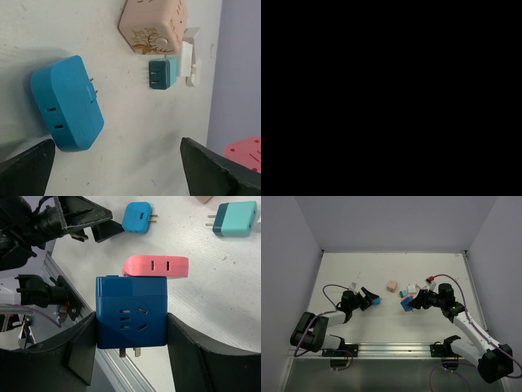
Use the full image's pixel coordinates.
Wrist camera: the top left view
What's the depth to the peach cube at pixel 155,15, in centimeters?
20.9cm from the camera.

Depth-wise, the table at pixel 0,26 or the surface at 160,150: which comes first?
The table at pixel 0,26 is closest.

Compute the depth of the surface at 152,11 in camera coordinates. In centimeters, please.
Approximately 21.3cm.

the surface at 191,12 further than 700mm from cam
No.

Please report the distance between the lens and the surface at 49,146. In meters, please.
Estimated at 0.136m.

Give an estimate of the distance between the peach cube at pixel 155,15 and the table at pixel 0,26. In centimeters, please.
About 13.5cm apart.

